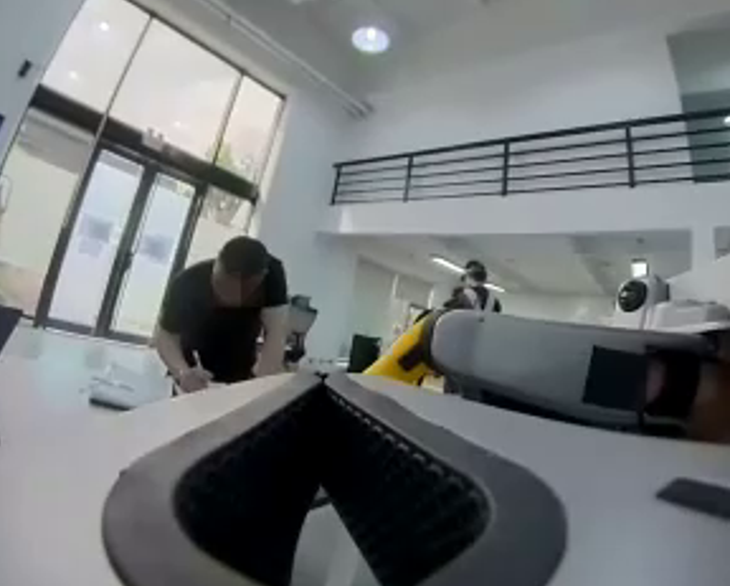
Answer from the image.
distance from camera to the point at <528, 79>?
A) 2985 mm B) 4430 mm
B) 4430 mm

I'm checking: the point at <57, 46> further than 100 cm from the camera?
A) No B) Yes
B) Yes

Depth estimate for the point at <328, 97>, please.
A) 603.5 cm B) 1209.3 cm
A) 603.5 cm

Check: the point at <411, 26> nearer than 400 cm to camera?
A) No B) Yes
A) No

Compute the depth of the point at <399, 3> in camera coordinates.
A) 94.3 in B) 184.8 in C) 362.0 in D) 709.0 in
B) 184.8 in

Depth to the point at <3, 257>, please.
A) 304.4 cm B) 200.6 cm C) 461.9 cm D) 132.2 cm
A) 304.4 cm

